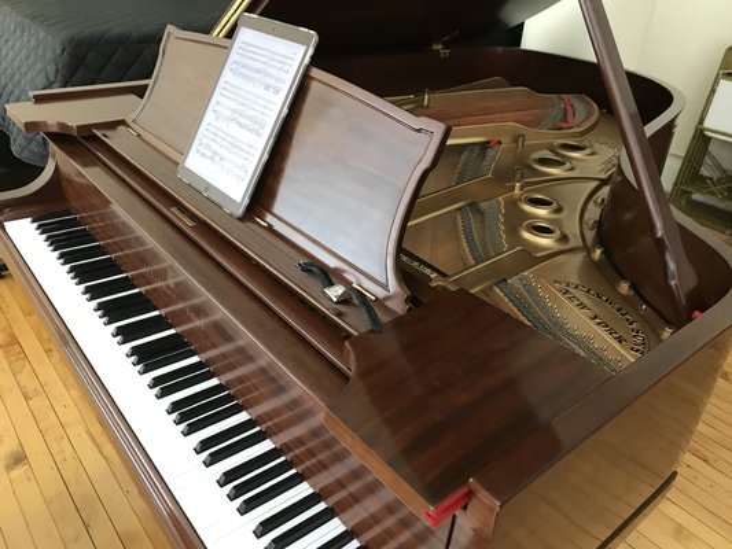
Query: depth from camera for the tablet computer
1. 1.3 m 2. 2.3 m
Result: 1.
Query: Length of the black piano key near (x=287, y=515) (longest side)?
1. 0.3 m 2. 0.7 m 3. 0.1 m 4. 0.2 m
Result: 3.
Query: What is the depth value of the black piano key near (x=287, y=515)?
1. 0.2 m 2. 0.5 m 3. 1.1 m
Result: 3.
